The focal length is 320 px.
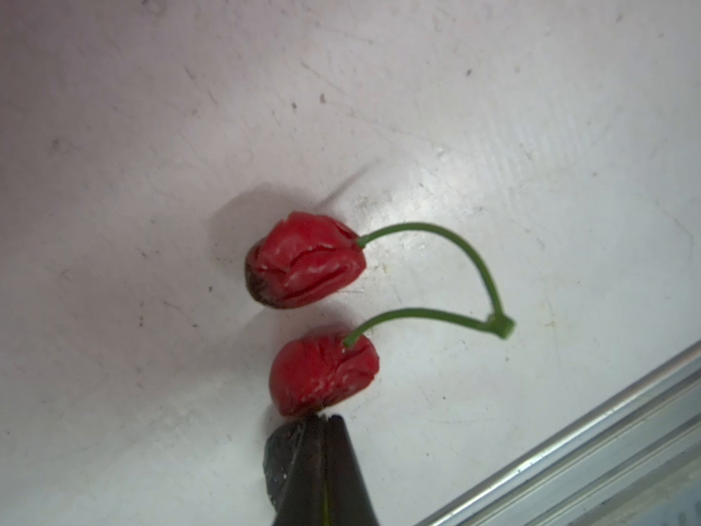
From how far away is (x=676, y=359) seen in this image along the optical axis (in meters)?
0.163

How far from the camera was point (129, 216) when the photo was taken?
0.081m

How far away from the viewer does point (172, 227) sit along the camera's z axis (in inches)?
3.35

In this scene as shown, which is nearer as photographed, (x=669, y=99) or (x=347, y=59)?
(x=347, y=59)

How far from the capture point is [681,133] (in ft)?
0.390

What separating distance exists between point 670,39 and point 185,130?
145 mm

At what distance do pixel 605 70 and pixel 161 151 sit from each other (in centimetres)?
13.1

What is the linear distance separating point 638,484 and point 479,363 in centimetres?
13.6

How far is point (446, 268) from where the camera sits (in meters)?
0.113

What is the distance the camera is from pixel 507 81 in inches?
3.79

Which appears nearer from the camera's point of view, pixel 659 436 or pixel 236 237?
pixel 236 237

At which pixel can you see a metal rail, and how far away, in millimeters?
(607, 444), 172 millimeters

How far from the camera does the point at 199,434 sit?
11.0 cm

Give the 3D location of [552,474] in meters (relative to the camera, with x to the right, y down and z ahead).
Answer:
(0.096, 0.095, 0.169)

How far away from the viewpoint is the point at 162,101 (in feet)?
0.245

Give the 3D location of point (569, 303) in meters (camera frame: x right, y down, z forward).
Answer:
(0.083, 0.014, 0.133)

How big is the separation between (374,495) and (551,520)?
0.106 meters
